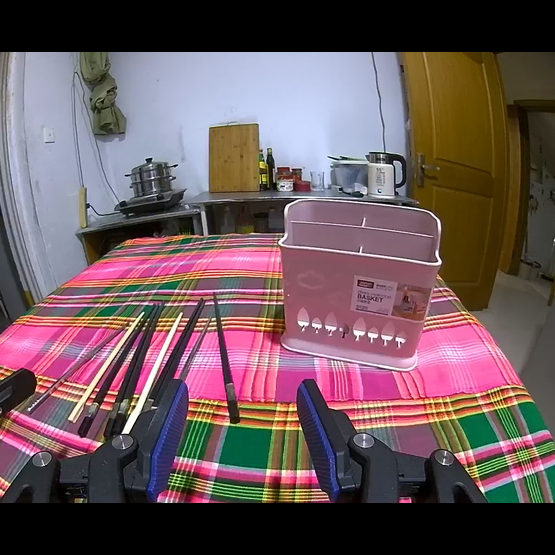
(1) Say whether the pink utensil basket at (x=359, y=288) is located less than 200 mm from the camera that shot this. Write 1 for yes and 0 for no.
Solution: 0
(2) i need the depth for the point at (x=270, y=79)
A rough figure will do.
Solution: 1474 mm
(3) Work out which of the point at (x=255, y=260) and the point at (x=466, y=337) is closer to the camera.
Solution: the point at (x=466, y=337)
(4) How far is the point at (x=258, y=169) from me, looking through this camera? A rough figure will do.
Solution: 1613 mm
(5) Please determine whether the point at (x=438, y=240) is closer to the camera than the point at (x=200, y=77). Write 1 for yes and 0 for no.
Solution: 1
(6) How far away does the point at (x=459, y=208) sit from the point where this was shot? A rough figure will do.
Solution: 1422 mm
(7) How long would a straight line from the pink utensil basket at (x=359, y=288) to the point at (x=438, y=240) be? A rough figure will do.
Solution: 90 mm
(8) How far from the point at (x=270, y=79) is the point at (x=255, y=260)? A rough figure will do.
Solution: 1555 mm
